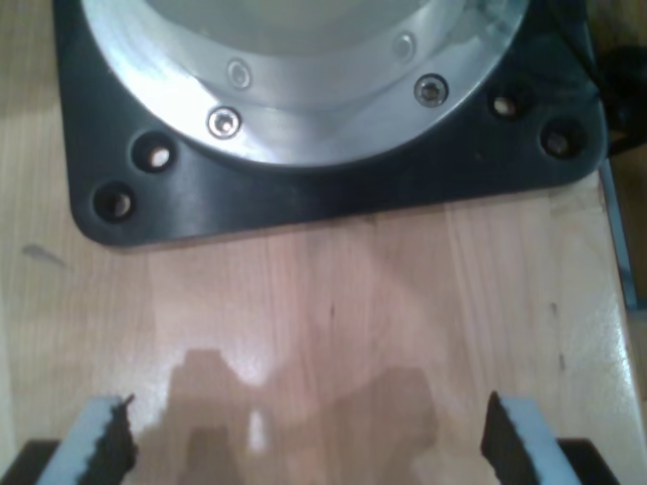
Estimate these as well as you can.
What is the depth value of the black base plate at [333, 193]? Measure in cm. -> Close to 16.9 cm.
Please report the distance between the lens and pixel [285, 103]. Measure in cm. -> I'd estimate 15.7 cm.
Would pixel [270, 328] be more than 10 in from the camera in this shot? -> nope
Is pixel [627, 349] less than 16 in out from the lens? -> yep
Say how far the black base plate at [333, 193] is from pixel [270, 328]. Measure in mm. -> About 41 mm.
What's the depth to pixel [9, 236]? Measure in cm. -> About 17.7 cm from the camera.
